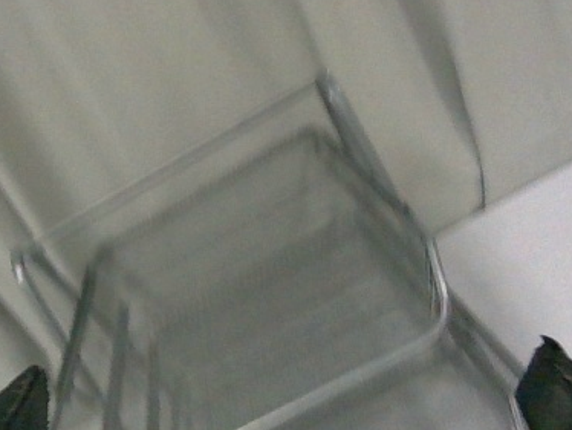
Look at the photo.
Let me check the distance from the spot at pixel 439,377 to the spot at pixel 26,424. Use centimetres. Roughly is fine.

Around 50 cm.

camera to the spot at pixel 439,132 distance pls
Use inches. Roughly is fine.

Around 25 in.

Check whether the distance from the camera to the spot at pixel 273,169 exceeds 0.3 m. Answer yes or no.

Yes

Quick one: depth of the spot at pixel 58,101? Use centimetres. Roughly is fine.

54 cm from the camera.

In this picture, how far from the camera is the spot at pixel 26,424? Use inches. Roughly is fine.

Somewhere near 3 in.

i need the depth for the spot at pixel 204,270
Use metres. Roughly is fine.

Looks like 0.64 m.

